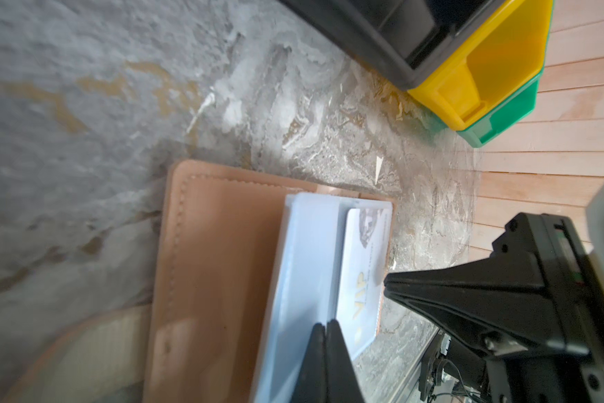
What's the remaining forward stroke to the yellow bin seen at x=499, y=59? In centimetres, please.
Something like 15.1 centimeters.
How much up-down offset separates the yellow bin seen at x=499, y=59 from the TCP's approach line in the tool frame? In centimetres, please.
Jog 9.8 centimeters up.
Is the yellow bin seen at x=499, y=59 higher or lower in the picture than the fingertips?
In the picture, the yellow bin seen at x=499, y=59 appears higher than the fingertips.
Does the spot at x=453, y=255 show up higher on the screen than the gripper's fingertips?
Yes.
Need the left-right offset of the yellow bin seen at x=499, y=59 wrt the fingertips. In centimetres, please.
Looks like 13.9 centimeters to the right.
